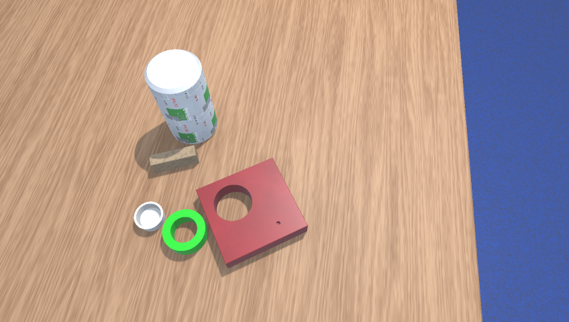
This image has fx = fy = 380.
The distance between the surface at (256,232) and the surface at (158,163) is 16 cm.
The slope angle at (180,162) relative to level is 89°.
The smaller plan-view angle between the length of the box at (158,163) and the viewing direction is 75°.
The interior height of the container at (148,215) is 1 cm.
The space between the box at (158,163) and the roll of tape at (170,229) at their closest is 7 cm.
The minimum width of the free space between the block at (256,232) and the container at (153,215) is 5 cm.
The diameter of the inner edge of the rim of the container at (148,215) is 3 cm.
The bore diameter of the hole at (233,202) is 5 cm.
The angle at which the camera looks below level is 63°.
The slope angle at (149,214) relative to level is 0°.
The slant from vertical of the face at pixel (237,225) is 90°.
